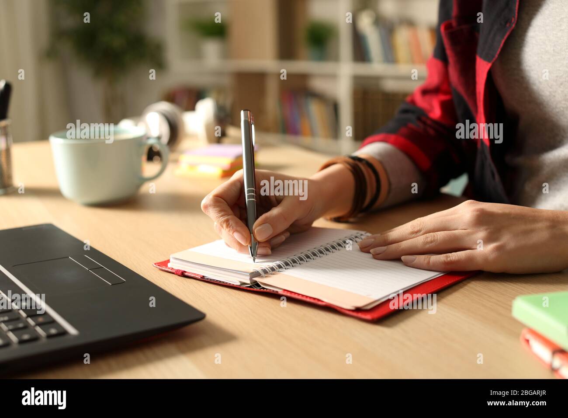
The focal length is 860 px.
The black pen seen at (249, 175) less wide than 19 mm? yep
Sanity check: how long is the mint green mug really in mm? approximately 124 mm
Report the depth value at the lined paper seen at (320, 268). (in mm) approximately 712 mm
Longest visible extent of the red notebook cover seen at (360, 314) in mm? approximately 253 mm
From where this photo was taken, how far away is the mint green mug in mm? approximately 933 mm
